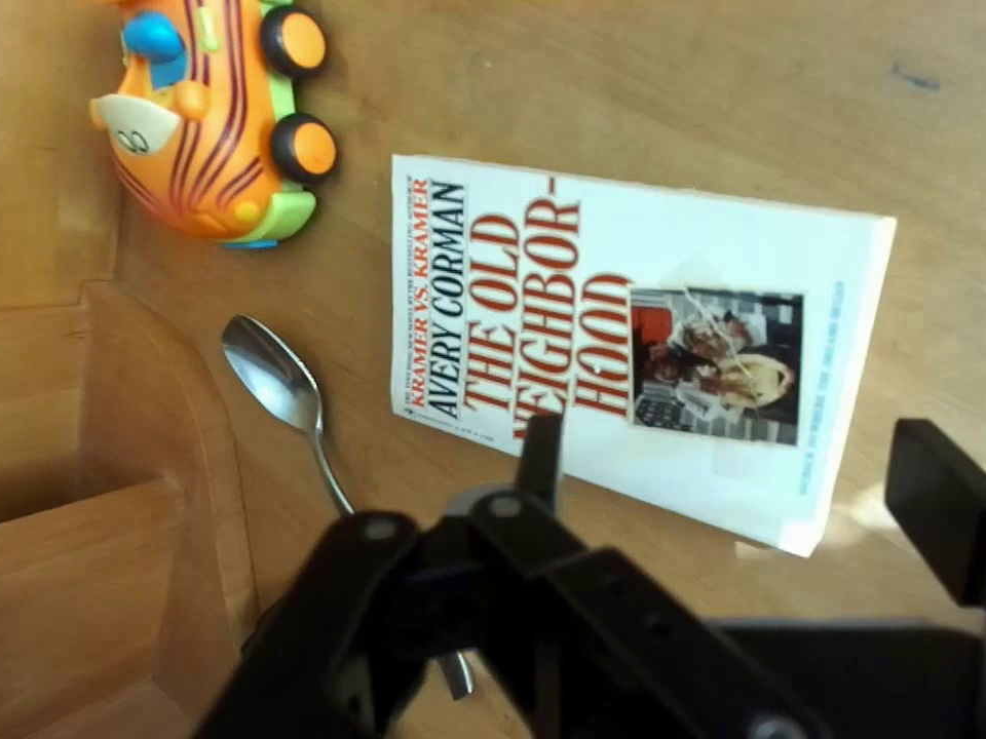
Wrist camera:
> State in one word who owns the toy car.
Unknown
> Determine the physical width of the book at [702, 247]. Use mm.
106 mm wide.
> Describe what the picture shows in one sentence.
A black gripper reaches over a wooden surface holding a white paperback book, a metal spoon and an orange toy car.
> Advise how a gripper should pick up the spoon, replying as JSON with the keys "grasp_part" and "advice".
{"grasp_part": "handle", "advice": "Close the jaws across the narrow handle, grip firmly because the metal is smooth, and lift slowly so it doesn't twist."}
